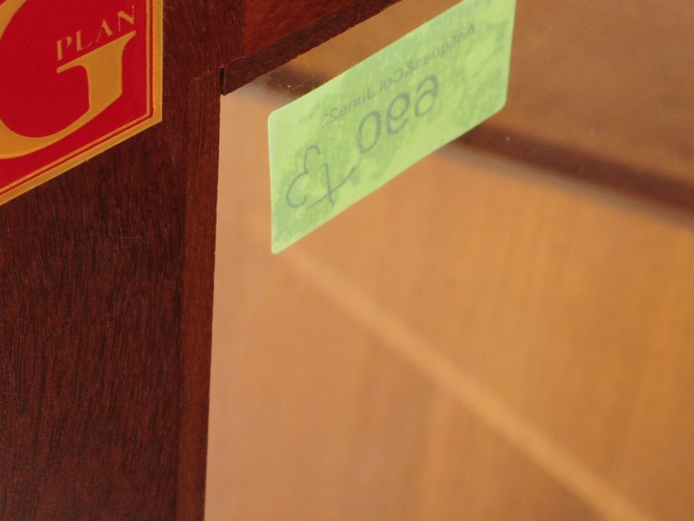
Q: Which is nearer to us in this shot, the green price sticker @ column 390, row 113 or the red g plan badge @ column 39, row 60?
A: the red g plan badge
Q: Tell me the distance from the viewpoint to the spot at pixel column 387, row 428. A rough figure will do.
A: approx. 306 mm
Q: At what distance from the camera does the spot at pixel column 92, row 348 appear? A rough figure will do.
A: approx. 232 mm
